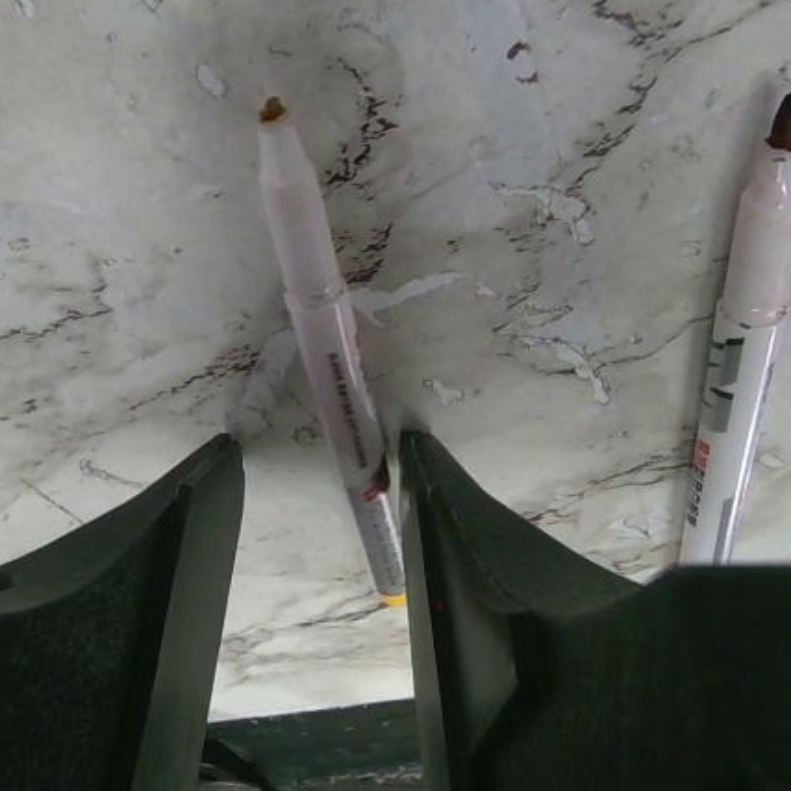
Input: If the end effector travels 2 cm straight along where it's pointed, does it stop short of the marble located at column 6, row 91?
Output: no
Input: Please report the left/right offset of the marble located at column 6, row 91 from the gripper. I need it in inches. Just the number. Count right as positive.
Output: -1.5
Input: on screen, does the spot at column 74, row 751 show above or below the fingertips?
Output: below
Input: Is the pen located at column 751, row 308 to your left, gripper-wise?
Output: no
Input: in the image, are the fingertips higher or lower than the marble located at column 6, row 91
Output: lower
